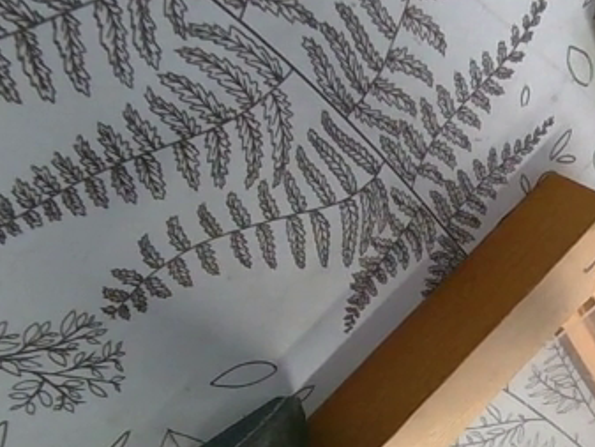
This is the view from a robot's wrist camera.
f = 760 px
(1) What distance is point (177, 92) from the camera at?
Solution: The depth is 4.8 inches.
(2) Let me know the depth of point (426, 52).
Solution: Point (426, 52) sits about 5.4 inches away.
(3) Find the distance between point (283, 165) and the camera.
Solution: Around 5.2 inches.
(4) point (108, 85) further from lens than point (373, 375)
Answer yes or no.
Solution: No
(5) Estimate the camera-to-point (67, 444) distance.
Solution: I'd say 5.3 inches.
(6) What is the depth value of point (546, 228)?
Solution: Roughly 5.9 inches from the viewpoint.
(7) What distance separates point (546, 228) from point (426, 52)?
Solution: It comes to 1.7 inches.
